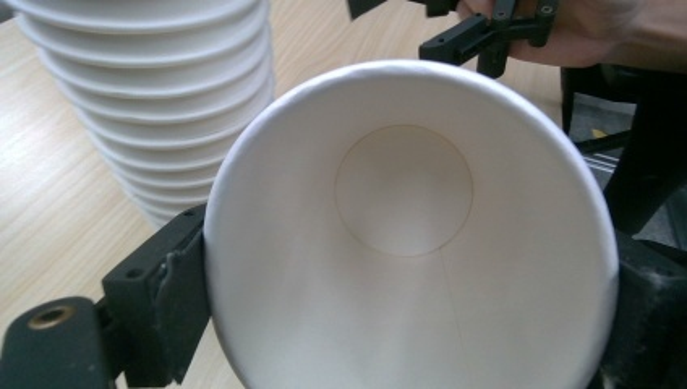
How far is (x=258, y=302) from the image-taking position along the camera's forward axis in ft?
0.286

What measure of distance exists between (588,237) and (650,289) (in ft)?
0.040

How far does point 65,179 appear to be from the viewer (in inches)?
10.33

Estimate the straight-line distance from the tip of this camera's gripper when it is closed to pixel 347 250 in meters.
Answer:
0.013

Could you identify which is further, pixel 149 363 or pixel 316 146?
pixel 316 146

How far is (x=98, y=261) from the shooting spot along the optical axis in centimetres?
22.6

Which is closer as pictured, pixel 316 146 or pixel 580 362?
pixel 580 362

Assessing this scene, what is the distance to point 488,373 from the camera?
0.261ft

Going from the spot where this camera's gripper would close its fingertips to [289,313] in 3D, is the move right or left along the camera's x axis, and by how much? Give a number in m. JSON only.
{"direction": "left", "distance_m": 0.024}

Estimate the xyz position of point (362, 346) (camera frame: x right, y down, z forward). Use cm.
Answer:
(0.5, 4.1, 9.4)

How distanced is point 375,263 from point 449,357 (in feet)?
0.117

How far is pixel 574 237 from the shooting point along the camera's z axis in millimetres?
68

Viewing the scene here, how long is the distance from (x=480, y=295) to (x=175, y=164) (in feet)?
0.423

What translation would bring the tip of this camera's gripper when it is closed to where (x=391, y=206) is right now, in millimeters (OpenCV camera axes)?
(6, -4, 2)

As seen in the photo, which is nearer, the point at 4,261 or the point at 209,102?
the point at 209,102

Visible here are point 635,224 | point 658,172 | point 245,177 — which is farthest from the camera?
point 635,224

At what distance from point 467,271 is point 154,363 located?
7.9cm

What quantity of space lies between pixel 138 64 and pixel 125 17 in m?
0.014

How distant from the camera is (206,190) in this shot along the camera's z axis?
0.553ft

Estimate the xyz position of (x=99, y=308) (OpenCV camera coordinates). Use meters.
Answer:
(-0.043, 0.020, 0.061)

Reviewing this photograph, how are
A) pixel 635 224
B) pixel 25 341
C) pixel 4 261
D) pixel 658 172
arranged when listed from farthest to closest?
pixel 635 224
pixel 658 172
pixel 4 261
pixel 25 341

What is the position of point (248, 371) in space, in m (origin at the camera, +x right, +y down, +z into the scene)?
(-0.021, 0.040, 0.079)

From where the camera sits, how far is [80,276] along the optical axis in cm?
21.9

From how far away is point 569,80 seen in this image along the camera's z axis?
0.431 meters

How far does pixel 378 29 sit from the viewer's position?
0.437 meters

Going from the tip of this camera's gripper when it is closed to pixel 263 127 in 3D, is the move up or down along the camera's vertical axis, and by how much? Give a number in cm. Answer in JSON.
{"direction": "up", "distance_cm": 2.0}

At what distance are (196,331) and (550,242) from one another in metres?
0.078
